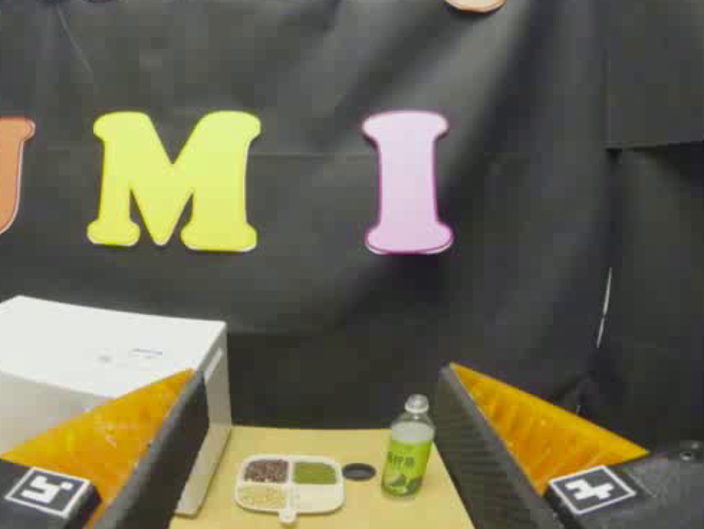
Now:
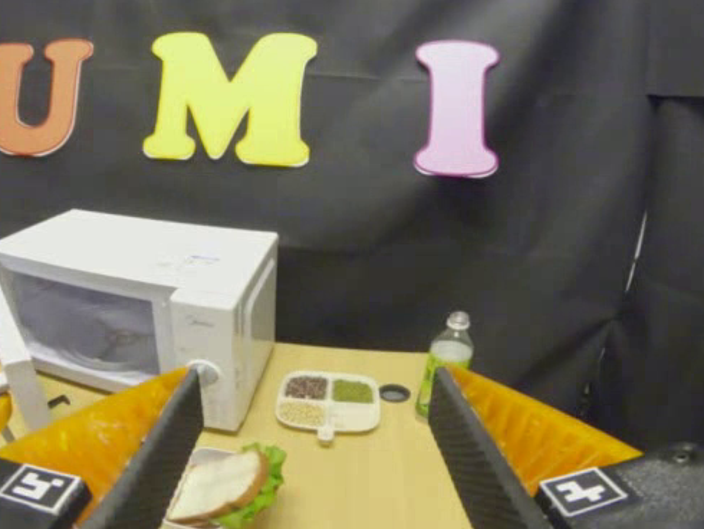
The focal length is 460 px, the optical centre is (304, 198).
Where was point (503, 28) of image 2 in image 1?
[452, 92]
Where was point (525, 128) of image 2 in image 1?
[479, 198]
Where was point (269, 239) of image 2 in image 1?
[216, 328]
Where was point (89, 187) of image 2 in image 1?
[35, 273]
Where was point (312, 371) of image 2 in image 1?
[271, 454]
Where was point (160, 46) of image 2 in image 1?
[101, 126]
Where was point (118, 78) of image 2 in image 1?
[60, 160]
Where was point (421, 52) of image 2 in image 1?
[368, 125]
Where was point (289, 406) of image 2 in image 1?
[248, 489]
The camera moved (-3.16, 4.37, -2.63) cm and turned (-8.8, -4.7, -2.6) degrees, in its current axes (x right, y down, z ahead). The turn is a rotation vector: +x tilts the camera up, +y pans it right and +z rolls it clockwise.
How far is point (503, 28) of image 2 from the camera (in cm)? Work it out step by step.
Same point in image 1: (452, 92)
Lens distortion: too large to triangulate
Depth ≈ 80.7 cm
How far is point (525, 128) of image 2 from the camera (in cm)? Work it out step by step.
Same point in image 1: (479, 198)
Lens distortion: too large to triangulate
Depth ≈ 84.2 cm
